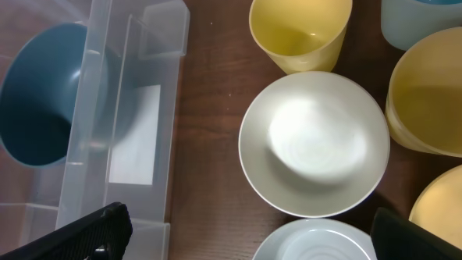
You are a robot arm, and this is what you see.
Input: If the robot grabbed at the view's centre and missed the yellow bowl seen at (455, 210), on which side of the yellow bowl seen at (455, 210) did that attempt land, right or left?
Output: left
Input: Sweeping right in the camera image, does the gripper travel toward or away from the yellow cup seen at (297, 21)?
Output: toward
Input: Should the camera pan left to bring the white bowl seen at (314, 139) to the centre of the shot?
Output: no
